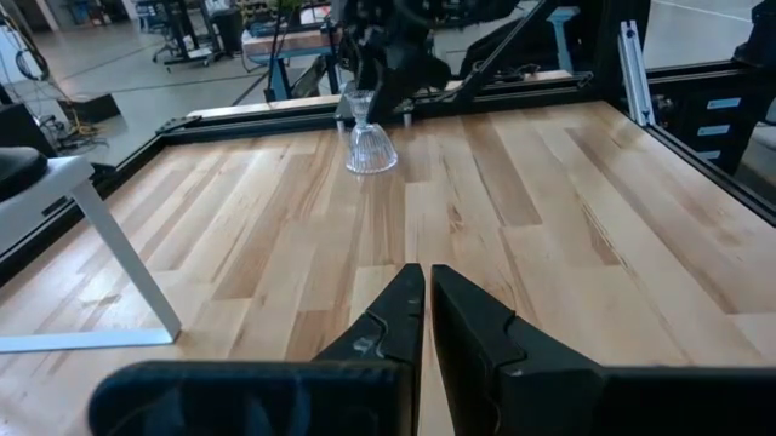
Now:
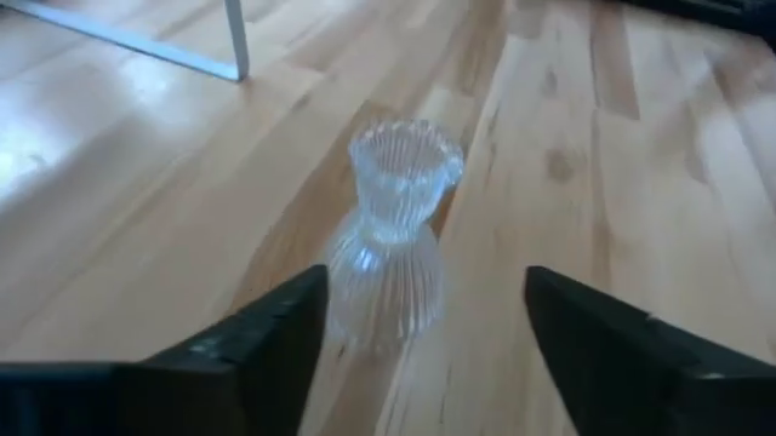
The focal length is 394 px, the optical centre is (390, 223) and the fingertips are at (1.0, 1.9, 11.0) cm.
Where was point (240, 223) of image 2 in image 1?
out of view
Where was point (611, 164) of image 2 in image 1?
[534, 280]
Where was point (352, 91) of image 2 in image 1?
[283, 307]
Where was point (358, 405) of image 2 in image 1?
out of view
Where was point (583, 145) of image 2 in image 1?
[503, 271]
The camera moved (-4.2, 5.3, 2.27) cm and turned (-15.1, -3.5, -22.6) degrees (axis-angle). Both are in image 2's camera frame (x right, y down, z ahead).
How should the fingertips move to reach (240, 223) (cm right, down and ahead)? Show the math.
Match in image 1: out of view, so can't triangulate
Depth by eye ≈ 21.5 cm
Right of the camera = (x - centre x) * depth / focal length = (240 - 390) * 21.5 / 394 = -8.2 cm
Down from the camera = (y - centre y) * depth / focal length = (223 - 223) * 21.5 / 394 = 0.0 cm
From the fingertips = (right, down, depth) - fingertips = (-8.2, 0.0, 21.5) - (1.0, 1.9, 11.0) = (-9.2, -1.9, 10.5) cm
If I closed now, would that point be between the fingertips? no
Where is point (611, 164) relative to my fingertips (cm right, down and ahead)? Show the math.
Match in image 1: (534, 280)
Lens distortion: small
With the camera's turn undone = (534, 280) rotated by (15.1, 3.5, 22.6) degrees = (545, 234)
Shift in y = 234 - 164 = 70 px
Pixels from centre = 234 - 223 = 11 px
Depth = (focal length * move down - pixels from centre * move ahead) / shift = (394 * 5.3 - 11 * 2.27) / 70 = (2088.2 - 24.97) / 70 = 2063.23 / 70 = 29.5 cm
Right of the camera ≈ 16.8 cm
Down from the camera ≈ -4.5 cm
From the fingertips = (right, down, depth) - fingertips = (16.8, -4.5, 29.5) - (1.0, 1.9, 11.0) = (15.8, -6.4, 18.5) cm
If I closed now, would that point be between the fingertips? no
